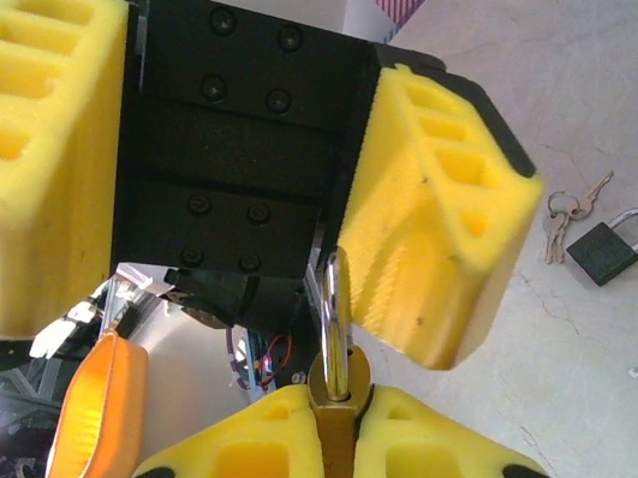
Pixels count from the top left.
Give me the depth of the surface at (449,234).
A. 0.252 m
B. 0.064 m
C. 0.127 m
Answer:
B
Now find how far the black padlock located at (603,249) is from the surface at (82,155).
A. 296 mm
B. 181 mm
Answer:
A
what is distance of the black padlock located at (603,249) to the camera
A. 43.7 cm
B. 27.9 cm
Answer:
B
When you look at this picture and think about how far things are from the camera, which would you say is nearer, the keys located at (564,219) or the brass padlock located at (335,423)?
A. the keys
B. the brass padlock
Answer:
B
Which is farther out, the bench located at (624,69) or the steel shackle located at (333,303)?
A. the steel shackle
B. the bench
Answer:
B
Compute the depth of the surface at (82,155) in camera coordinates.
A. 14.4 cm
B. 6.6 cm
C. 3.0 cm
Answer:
B
